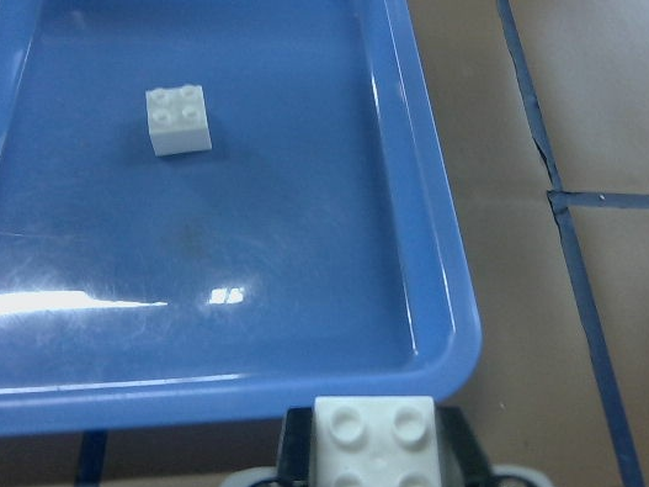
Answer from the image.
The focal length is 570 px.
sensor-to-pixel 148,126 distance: 13.4 inches
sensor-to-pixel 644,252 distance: 12.5 inches
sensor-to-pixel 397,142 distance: 12.7 inches
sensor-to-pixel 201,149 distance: 13.1 inches
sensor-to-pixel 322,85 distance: 14.4 inches
